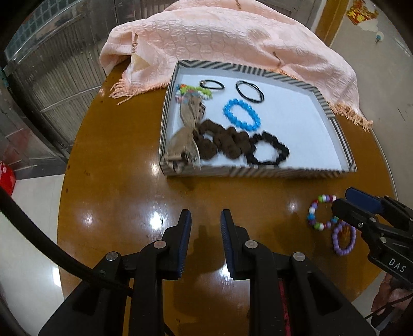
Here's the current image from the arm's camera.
Question: Work out how far the pink fringed cloth @ 232,39 is from the leopard scrunchie @ 184,142. Use a full sentence.
Answer: From the pink fringed cloth @ 232,39 to the leopard scrunchie @ 184,142 it is 0.290 m.

Question: Of the two, the brown scrunchie @ 222,141 and the leopard scrunchie @ 184,142, which is closest to the camera? Use a full sentence.
Answer: The brown scrunchie @ 222,141 and the leopard scrunchie @ 184,142 differ in depth, and the closer of them is the leopard scrunchie.

Question: Quick check: how far is the striped tray @ 258,172 from the brown scrunchie @ 222,141? Use a full sentence.
Answer: The distance separating the striped tray @ 258,172 and the brown scrunchie @ 222,141 is roughly 0.059 m.

Question: Which is closer to where the photo was taken from, the black scrunchie @ 270,152 or the striped tray @ 258,172? Use a full sentence.
Answer: For the black scrunchie @ 270,152 versus the striped tray @ 258,172, closer to the camera is the striped tray.

Question: distance camera the spot at 283,131
Use a full sentence.
Answer: Measured from the camera, the spot at 283,131 is 0.245 m away.

Question: What's the depth of the pink fringed cloth @ 232,39 in this frame? Use a full sentence.
Answer: The pink fringed cloth @ 232,39 is at a depth of 0.251 m.

Question: From this vantage point, how far off is the spot at 237,188? Use a full sentence.
Answer: From the lens, the spot at 237,188 is about 0.201 m away.

